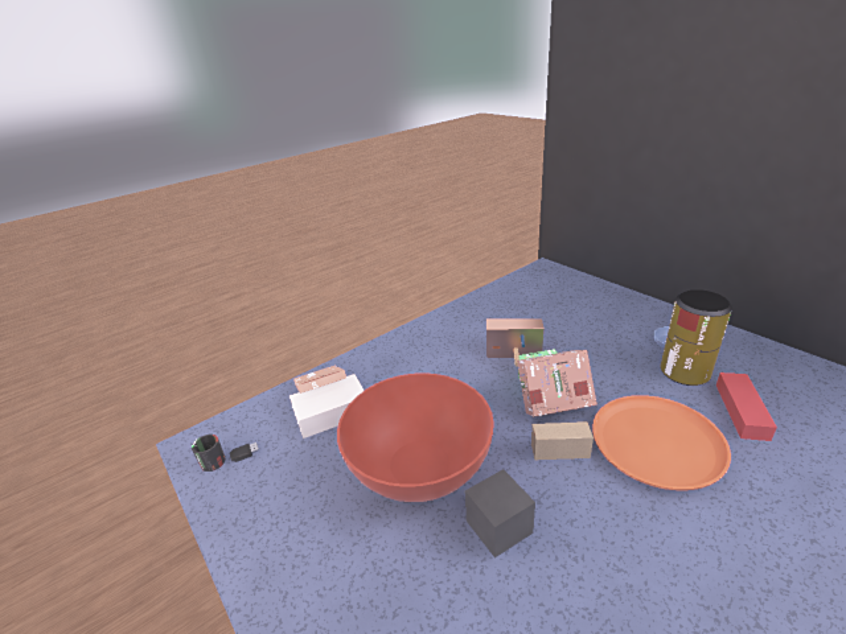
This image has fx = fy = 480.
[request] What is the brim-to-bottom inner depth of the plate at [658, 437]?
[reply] 1.0 cm.
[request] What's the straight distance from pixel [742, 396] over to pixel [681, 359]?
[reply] 8.2 cm.
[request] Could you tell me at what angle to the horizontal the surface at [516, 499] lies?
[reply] 0 deg.
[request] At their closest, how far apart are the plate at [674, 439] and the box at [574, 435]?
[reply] 0.9 cm.
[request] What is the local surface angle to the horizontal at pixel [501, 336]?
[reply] 88 deg.
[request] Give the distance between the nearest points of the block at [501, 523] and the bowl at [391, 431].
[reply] 0.9 cm.
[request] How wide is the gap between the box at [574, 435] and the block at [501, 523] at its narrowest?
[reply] 7.0 cm.
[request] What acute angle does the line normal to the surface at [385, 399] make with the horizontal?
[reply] 20 deg.
